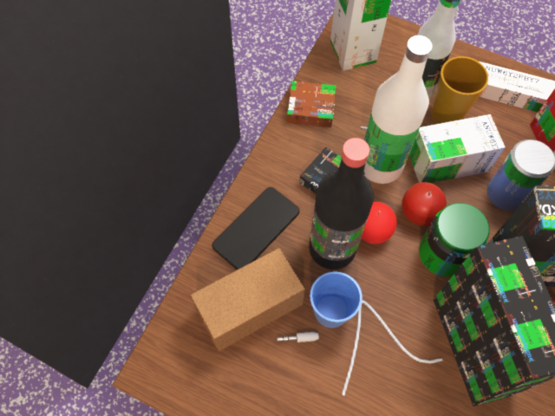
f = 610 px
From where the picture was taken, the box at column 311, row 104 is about 1055mm away.
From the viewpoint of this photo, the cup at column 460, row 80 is 1035mm away.
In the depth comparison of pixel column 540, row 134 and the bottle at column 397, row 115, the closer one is the bottle at column 397, row 115.
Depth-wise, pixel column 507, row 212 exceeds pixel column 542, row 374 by 329mm.
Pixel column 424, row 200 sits 937mm from the camera.
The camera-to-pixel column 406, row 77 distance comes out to 804mm.
